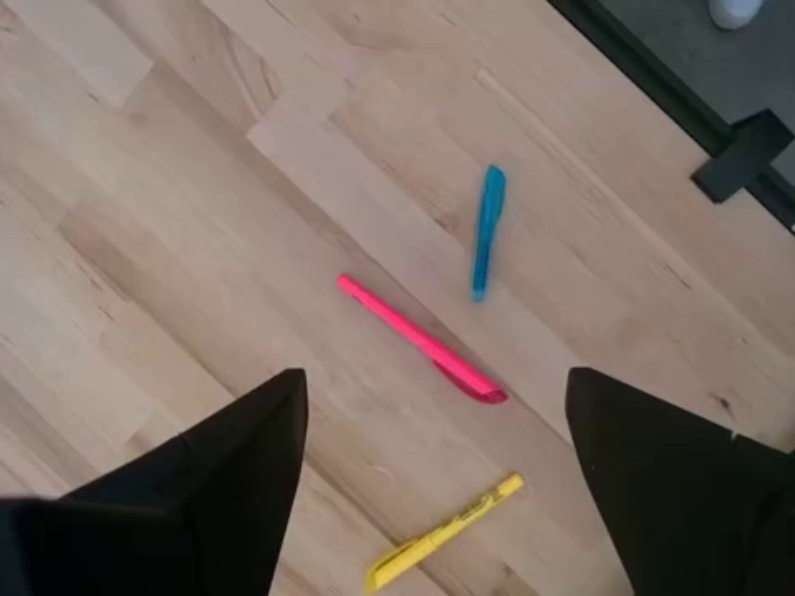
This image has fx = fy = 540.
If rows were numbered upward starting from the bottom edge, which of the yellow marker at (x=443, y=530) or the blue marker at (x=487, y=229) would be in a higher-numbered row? the blue marker
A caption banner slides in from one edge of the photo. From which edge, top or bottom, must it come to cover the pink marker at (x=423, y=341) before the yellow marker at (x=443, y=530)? top
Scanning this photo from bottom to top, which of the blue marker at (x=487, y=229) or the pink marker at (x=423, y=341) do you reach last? the blue marker
